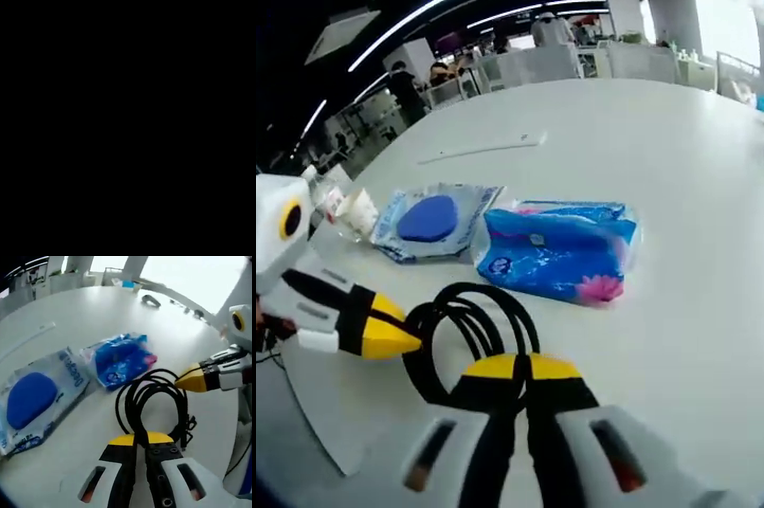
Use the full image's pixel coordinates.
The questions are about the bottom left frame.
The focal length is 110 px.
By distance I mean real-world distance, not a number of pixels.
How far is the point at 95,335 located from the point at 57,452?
24.9 centimetres

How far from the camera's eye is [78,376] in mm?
156

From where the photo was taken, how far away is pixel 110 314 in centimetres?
33.4

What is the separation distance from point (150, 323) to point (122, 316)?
0.345 feet

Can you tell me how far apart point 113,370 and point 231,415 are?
0.350 metres

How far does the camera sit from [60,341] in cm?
21.5

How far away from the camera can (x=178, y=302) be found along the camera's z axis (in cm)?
94.9

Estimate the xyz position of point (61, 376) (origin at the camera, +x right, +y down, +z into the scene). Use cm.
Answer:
(-10.3, -1.0, 15.7)

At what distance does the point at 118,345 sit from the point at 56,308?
38.1 cm

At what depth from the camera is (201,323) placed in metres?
0.739

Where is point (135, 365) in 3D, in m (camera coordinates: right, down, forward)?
(0.017, -0.031, 0.206)

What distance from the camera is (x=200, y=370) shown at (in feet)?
0.418

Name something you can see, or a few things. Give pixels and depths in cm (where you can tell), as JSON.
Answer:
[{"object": "coiled black cable", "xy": [153, 400]}, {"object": "clear flat pouch", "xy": [34, 400]}, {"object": "long thin white strip", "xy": [37, 333]}, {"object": "crinkled blue plastic pack", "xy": [121, 358], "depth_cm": 20.4}]

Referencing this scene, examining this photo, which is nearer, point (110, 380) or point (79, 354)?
point (110, 380)

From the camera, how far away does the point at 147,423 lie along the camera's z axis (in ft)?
0.520

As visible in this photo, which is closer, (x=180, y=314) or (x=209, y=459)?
(x=209, y=459)

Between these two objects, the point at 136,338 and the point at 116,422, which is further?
the point at 136,338

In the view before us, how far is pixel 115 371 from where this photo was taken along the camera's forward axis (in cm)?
18.6
